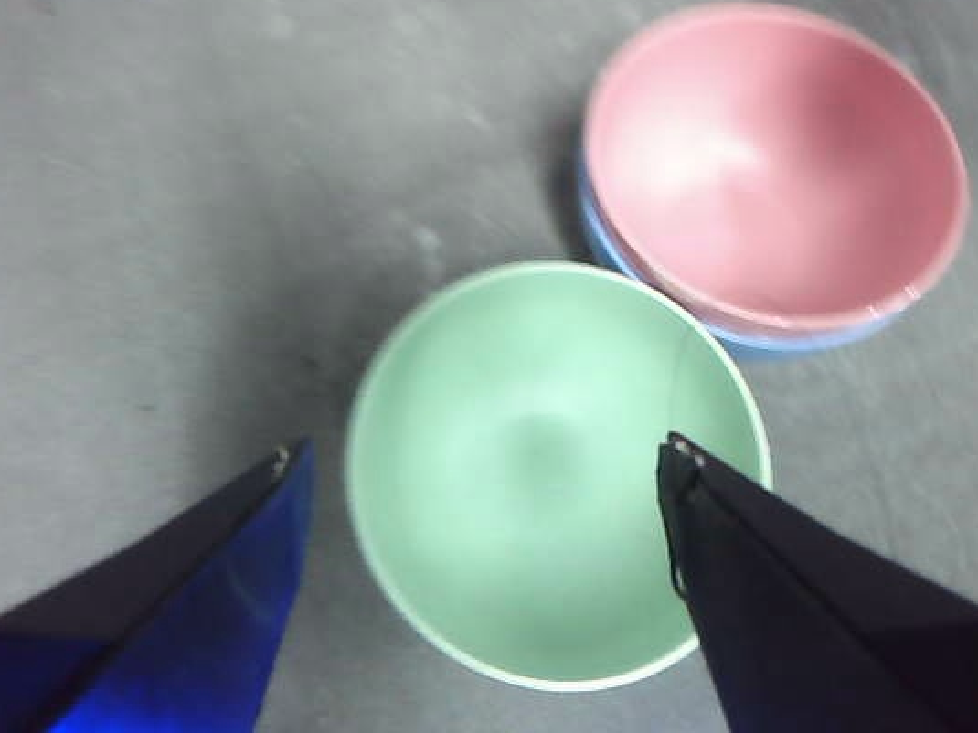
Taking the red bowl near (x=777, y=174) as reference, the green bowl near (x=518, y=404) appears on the left side in the photo.
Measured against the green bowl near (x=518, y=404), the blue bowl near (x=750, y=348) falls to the right in the image.
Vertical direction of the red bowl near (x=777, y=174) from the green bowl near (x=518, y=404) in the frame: up
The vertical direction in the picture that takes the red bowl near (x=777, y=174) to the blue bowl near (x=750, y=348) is down.
